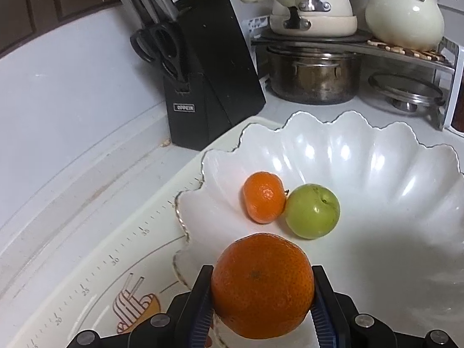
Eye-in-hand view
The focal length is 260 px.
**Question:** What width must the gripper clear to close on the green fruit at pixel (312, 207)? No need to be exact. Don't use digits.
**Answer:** five centimetres

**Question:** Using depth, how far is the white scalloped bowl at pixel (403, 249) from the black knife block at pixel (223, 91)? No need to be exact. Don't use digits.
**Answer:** thirty-one centimetres

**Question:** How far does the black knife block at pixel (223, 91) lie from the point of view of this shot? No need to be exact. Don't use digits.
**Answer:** thirty-four centimetres

